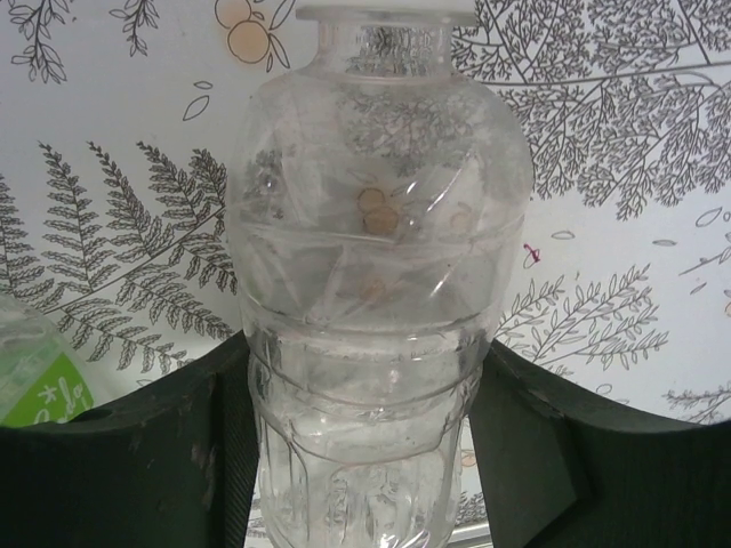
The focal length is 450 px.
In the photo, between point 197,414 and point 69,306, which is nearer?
point 197,414

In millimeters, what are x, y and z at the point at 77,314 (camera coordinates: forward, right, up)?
(144, -92, -13)

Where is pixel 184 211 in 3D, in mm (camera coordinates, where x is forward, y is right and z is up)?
(131, -52, 19)

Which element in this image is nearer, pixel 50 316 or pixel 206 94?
pixel 206 94

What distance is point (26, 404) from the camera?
0.116 meters

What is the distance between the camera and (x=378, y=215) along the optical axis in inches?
4.26

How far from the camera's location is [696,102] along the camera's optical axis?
0.420ft

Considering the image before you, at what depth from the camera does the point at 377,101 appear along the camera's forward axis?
0.111m

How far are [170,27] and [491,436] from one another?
126mm

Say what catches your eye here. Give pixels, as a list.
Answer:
- clear bottle (377, 227)

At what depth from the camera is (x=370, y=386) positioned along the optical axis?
0.108m

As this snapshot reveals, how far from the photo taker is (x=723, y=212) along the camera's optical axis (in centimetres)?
14.5

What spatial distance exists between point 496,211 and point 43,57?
12.4cm

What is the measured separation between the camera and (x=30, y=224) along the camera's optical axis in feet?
0.423

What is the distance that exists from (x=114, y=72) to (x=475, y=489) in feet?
0.679

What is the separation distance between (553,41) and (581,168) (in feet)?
0.123

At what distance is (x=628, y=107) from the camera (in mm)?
127

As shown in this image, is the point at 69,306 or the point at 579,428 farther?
the point at 69,306
